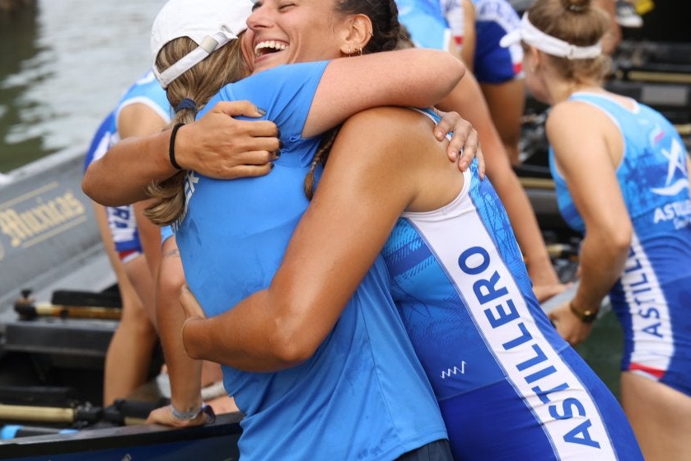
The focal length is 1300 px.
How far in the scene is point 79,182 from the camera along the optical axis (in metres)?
6.74

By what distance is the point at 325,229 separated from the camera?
2.32 m

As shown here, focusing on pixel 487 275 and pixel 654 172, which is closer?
pixel 487 275

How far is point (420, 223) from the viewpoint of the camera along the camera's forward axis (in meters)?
2.53

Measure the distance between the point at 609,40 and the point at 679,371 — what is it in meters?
1.46

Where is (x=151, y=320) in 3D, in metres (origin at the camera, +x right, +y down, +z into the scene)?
(-0.70, 0.32, 4.78)

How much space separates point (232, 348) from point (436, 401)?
0.47 meters

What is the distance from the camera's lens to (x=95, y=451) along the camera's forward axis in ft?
12.2

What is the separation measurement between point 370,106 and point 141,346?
8.50ft

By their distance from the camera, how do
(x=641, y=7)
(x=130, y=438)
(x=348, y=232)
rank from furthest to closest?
1. (x=641, y=7)
2. (x=130, y=438)
3. (x=348, y=232)

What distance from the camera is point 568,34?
409 cm

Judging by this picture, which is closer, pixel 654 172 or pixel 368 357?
pixel 368 357

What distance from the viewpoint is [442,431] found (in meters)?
2.53

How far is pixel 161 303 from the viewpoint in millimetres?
3273

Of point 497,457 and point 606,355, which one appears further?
point 606,355

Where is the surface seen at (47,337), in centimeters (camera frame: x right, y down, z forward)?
(-116, 42, 518)

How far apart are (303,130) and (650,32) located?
26.2 ft

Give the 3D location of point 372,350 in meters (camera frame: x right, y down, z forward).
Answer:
(0.05, 0.23, 2.47)

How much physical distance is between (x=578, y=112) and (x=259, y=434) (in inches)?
68.4

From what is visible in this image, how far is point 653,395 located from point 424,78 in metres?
1.87

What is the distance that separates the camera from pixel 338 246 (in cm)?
232

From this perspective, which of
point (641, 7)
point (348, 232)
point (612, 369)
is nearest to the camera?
point (348, 232)

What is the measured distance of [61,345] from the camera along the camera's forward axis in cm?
517
